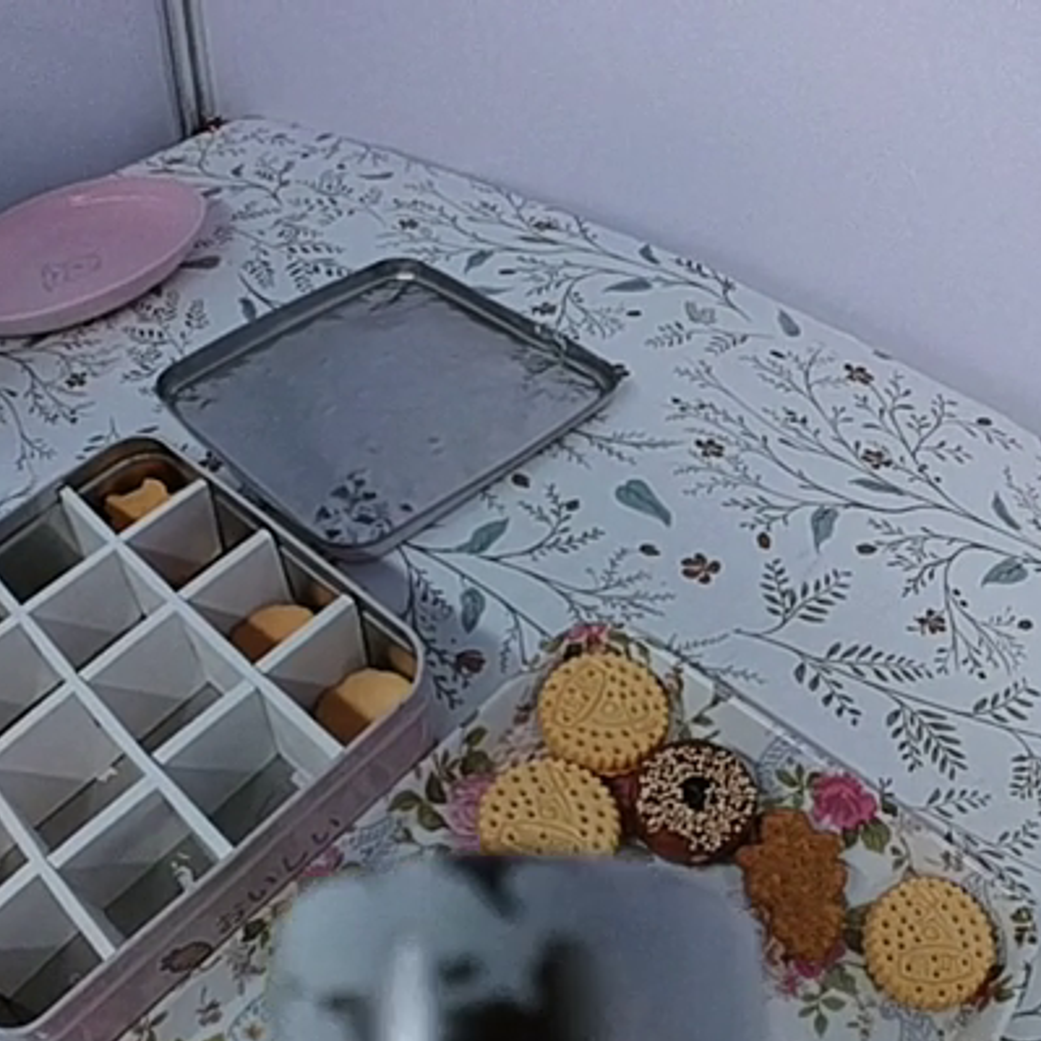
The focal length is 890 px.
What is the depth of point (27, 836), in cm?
23.3
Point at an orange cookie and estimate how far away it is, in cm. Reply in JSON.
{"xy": [601, 703], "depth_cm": 31.7}
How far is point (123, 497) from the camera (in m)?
0.346
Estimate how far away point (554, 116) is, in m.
0.542
